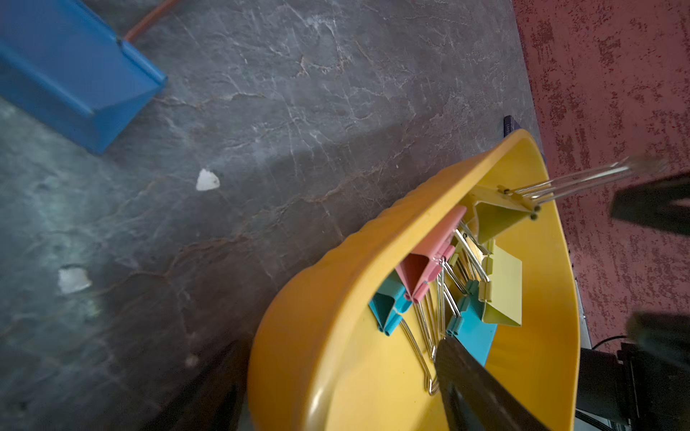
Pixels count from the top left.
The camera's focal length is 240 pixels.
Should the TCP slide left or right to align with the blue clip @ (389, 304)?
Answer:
right
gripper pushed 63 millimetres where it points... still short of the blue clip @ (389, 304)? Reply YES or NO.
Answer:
NO
